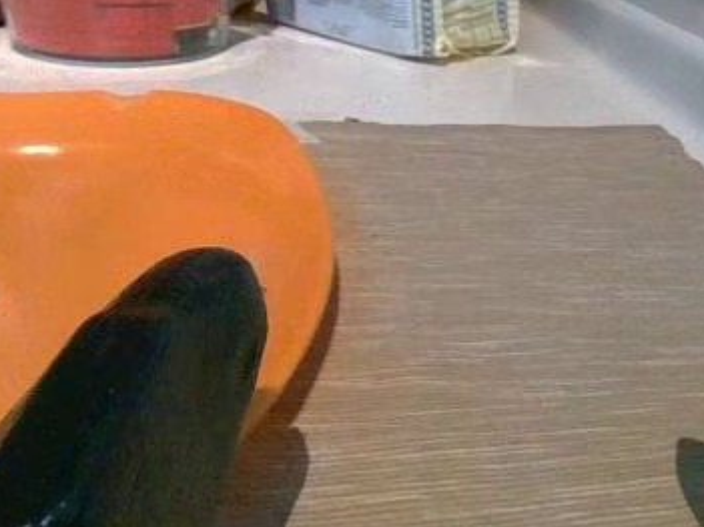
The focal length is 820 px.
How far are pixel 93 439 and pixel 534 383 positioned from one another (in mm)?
117

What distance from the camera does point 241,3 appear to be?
480mm

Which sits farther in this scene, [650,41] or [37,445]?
[650,41]

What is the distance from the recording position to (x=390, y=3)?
0.40 m

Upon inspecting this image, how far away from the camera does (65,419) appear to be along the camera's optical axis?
0.07 metres

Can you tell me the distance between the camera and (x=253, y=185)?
23.3 cm

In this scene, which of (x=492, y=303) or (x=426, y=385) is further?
(x=492, y=303)

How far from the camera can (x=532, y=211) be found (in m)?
0.24

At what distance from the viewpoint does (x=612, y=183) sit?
0.27 metres

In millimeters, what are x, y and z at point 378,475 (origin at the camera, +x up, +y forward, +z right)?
(-37, 143, 5)

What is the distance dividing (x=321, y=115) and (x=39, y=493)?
279 mm

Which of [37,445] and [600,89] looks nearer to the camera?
[37,445]

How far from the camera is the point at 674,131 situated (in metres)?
0.32

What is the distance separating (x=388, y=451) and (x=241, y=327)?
0.203 feet

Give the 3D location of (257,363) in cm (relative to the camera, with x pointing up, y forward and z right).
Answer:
(-1.2, 10.3, -1.1)

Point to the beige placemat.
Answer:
(520, 343)

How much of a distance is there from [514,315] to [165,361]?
0.417ft

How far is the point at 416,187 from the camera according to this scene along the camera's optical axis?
0.845 feet
